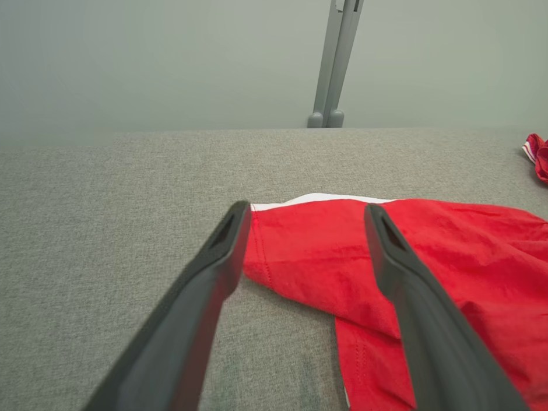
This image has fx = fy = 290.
Q1. please estimate depth for the spot at pixel [252, 287]
A1. The spot at pixel [252, 287] sits 203 mm from the camera.

Q2. Straight-line distance, the spot at pixel [8, 308] to the spot at pixel [252, 287]?
A2. Straight-line distance, the spot at pixel [8, 308] to the spot at pixel [252, 287]: 152 mm.

Q3. how far away is the spot at pixel [285, 297] from the spot at pixel [269, 320]
A3. A straight line from the spot at pixel [269, 320] to the spot at pixel [285, 297] would be 18 mm long.

Q4. Determine whether the spot at pixel [497, 262] is positioned farther from the camera than the spot at pixel [20, 50]. True or false?
A4. False

Q5. What's the distance to the spot at pixel [8, 308] from the camera position?
A5. Along the camera's viewing axis, the spot at pixel [8, 308] is 184 mm out.

